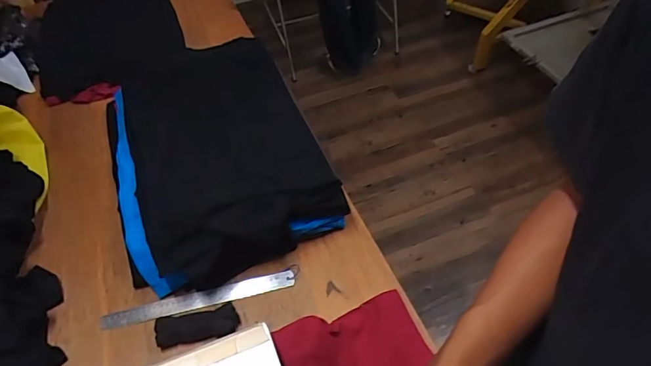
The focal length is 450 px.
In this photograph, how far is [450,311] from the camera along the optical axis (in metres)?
1.522

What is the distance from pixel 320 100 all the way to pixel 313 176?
147.1 cm

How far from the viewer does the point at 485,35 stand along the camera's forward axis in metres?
2.320

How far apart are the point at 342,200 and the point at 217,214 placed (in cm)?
22.4

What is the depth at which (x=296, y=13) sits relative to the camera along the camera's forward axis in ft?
8.454

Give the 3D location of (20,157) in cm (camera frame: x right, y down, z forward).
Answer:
(-65.0, -5.5, 96.1)

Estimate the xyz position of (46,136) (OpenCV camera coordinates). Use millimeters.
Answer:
(-620, -104, 1006)

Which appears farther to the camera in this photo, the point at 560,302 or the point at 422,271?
the point at 422,271

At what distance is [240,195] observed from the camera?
747mm

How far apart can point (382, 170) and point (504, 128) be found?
0.643 meters

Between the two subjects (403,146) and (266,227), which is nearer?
(266,227)

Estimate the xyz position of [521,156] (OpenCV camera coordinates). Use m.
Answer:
(0.867, -0.118, 2.001)

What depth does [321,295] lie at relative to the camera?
2.519ft

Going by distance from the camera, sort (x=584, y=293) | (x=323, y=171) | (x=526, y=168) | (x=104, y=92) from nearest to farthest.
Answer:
(x=584, y=293), (x=323, y=171), (x=104, y=92), (x=526, y=168)

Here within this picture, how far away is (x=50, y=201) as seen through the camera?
916 millimetres

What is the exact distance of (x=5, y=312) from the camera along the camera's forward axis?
685 millimetres

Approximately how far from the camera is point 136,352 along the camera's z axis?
719 millimetres

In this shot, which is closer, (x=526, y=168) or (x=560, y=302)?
(x=560, y=302)

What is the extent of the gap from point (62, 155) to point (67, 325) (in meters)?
0.406

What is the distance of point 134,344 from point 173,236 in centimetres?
18.4

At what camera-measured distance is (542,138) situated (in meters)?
2.031

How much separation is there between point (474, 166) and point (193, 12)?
130.1 cm

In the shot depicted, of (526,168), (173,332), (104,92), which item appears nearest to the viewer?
(173,332)
